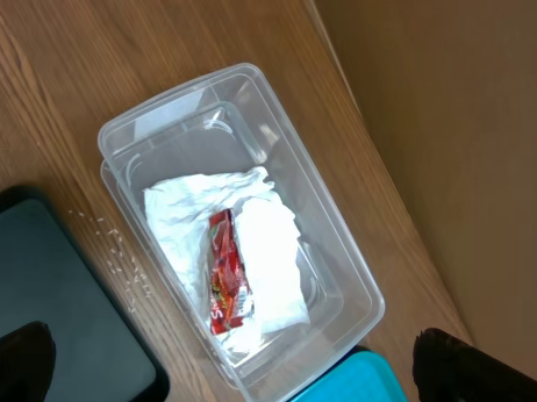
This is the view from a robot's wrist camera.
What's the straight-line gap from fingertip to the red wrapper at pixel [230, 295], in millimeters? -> The red wrapper at pixel [230, 295] is located 322 mm from the end effector's fingertips.
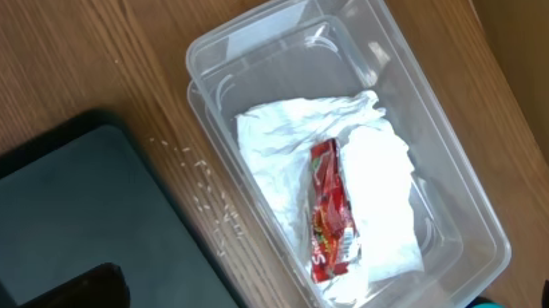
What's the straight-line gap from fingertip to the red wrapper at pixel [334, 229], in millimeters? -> The red wrapper at pixel [334, 229] is located 323 mm from the end effector's fingertips.
